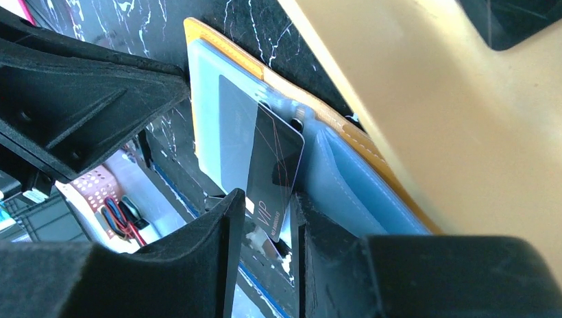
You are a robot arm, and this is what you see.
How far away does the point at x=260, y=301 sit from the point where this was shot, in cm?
30.0 cm
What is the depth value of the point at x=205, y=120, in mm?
167 mm
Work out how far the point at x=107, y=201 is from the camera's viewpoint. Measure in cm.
69.9 cm
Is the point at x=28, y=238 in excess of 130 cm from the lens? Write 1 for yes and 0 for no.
1
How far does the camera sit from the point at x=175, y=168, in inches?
12.2 in
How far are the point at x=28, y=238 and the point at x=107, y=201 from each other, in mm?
2098 mm
